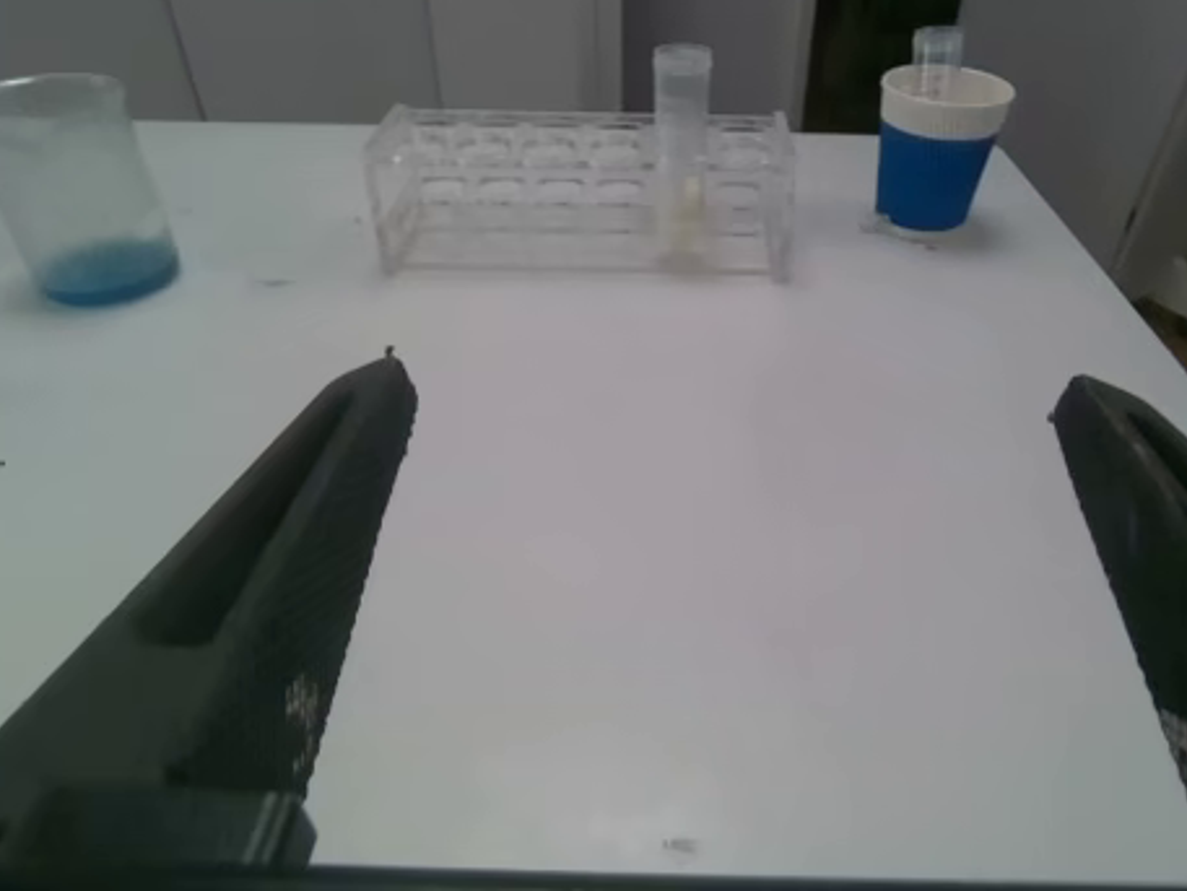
approx. length of the blue paper cup @ <938, 133> (inches): 4
the blue paper cup @ <938, 133> → the small tube @ <679, 58> length (inches): 6
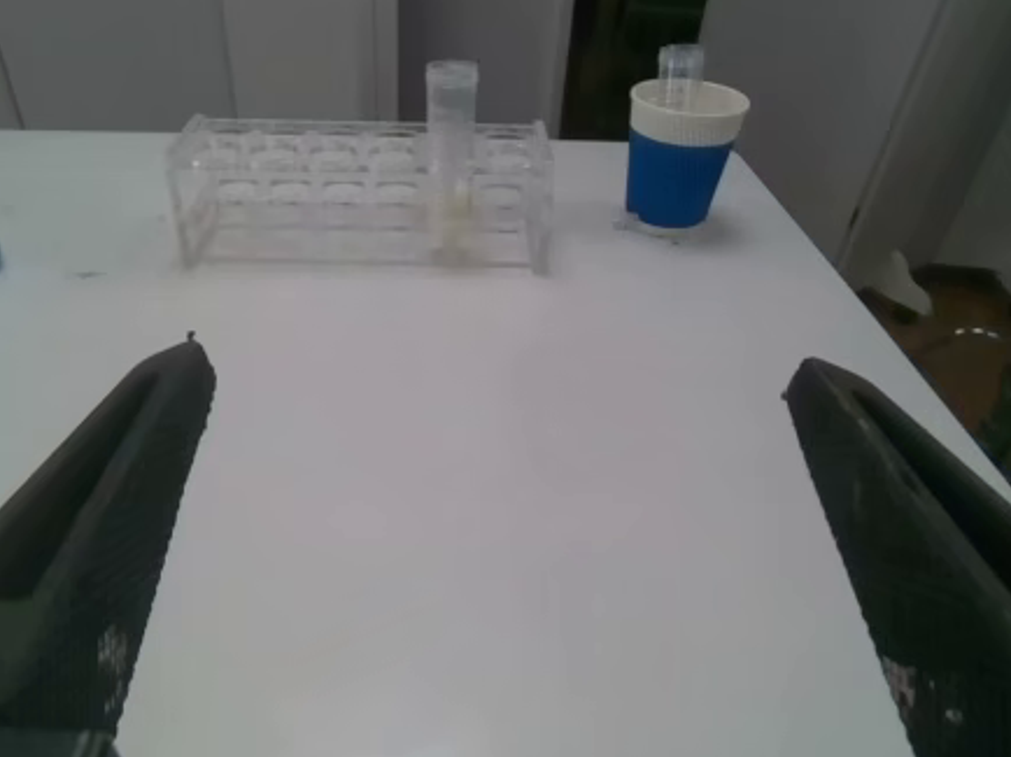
the small tube @ <683, 59> → the blue paper cup @ <683, 140> length (inches): 3
